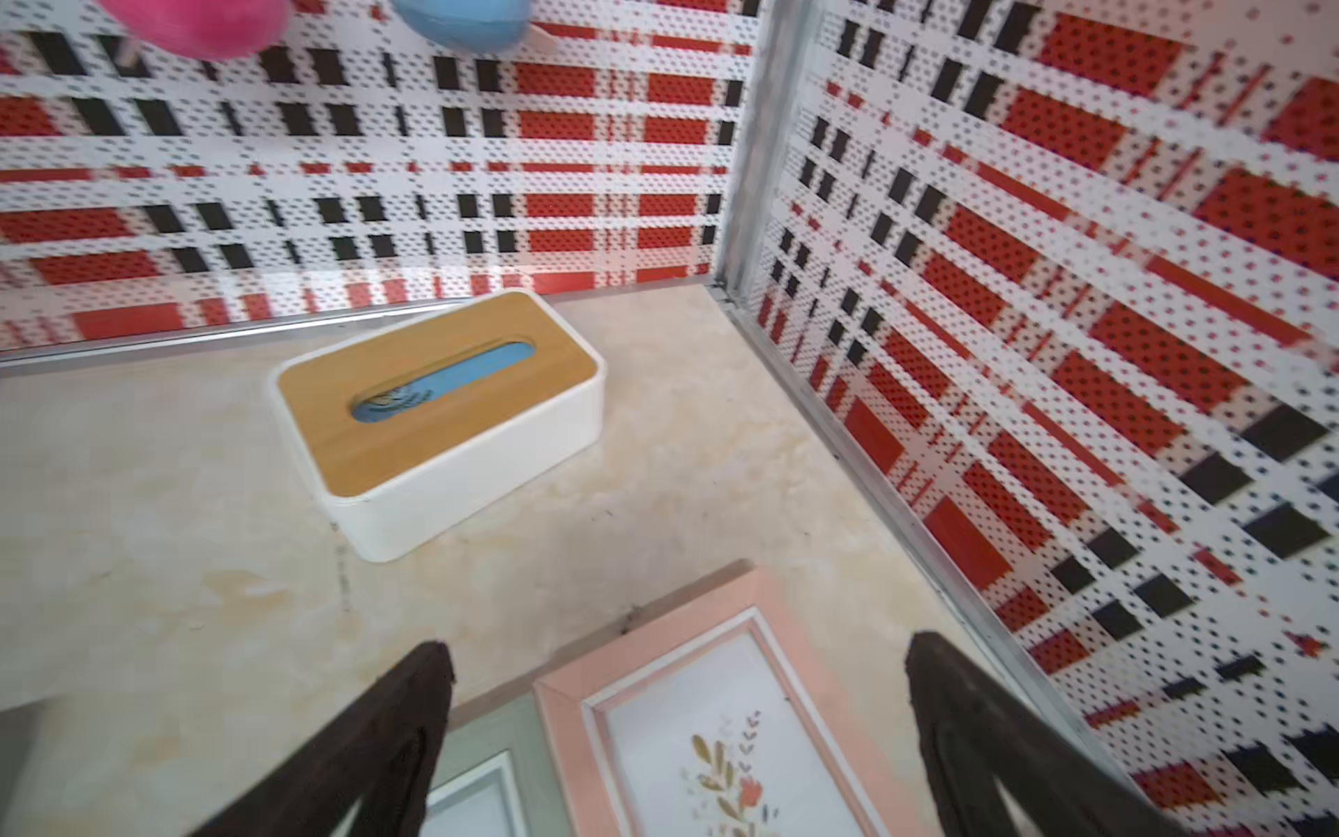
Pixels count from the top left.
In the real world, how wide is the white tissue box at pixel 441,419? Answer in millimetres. 191
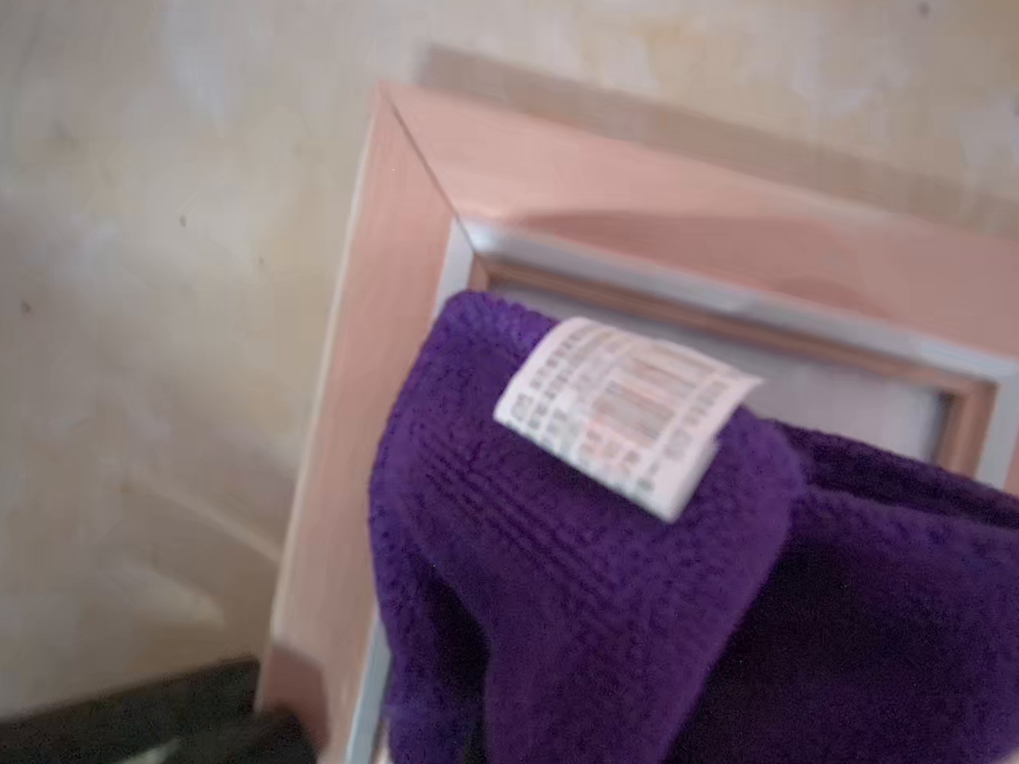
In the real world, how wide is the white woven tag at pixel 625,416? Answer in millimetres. 26
